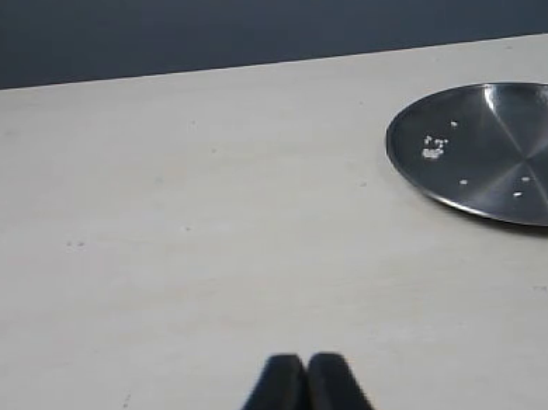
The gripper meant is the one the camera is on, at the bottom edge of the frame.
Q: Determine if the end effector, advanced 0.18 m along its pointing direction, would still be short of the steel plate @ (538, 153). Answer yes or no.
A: Yes
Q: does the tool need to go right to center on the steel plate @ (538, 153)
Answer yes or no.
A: Yes
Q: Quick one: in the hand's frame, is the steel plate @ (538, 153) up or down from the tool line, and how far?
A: 0.056 m down
